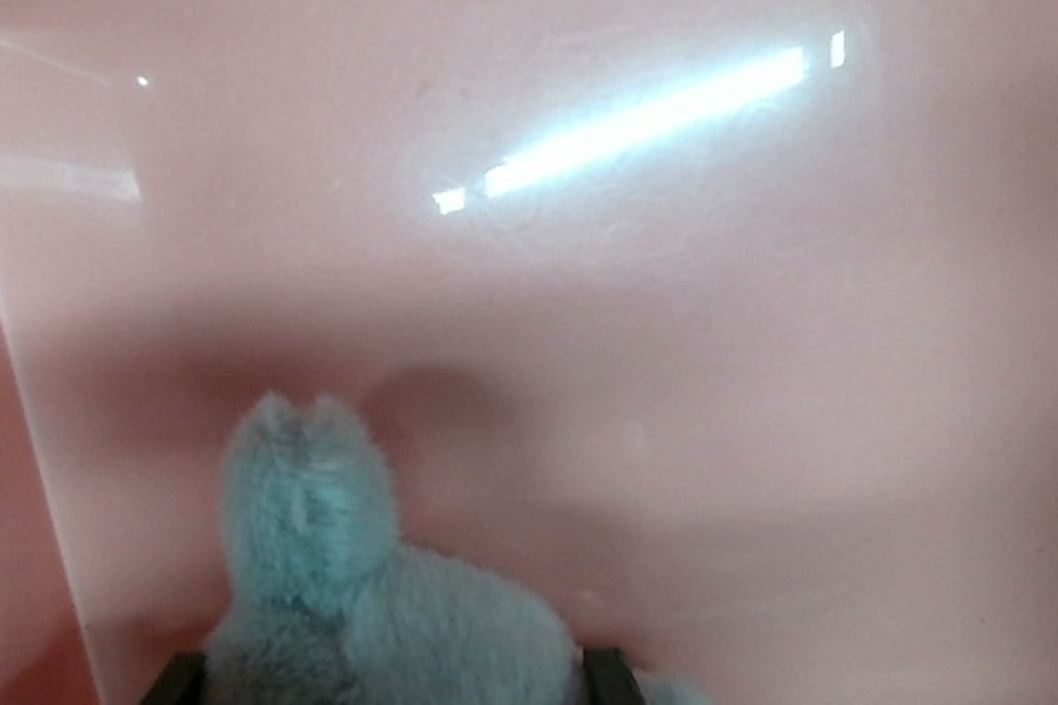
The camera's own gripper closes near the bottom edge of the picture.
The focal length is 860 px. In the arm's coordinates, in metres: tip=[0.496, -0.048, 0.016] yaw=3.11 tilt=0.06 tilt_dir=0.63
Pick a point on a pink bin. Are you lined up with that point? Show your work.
Pink bin: pixel (670, 281)
Where the gripper would land: (397, 683)
Offset right in the image ≈ 0.055 m
Offset up in the image ≈ 0.075 m
Image right, in the arm's axes = (cos(yaw), sin(yaw)) = (cos(3.11), sin(3.11)) = (-1.000, 0.032)
Image up, in the arm's axes = (-sin(yaw), cos(yaw)) = (-0.032, -1.000)
Move = offset right × image right + offset up × image up = 0.055 × (-1.000, 0.032) + 0.075 × (-0.032, -1.000) = (-0.057, -0.073) m
Target = tip + move = (0.496, -0.048) + (-0.057, -0.073) = (0.439, -0.121) m
Length of the move = √((-0.057)² + (-0.073)²) = 0.093 m
Lined up (within 0.02 m)? 0.093 ≥ 0.02, so no
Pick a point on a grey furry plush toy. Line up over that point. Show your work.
Grey furry plush toy: pixel (381, 635)
Where the gripper would land: (397, 683)
Offset right in the image ≈ 0.001 m
Offset up in the image ≈ 0.022 m
Image right, in the arm's axes = (cos(yaw), sin(yaw)) = (cos(3.11), sin(3.11)) = (-1.000, 0.032)
Image up, in the arm's axes = (-sin(yaw), cos(yaw)) = (-0.032, -1.000)
Move = offset right × image right + offset up × image up = 0.001 × (-1.000, 0.032) + 0.022 × (-0.032, -1.000) = (-0.002, -0.022) m
Target = tip + move = (0.496, -0.048) + (-0.002, -0.022) = (0.494, -0.070) m
Length of the move = √((-0.002)² + (-0.022)²) = 0.022 m
Already lined up (within 0.02 m)? 0.022 ≥ 0.02, so no
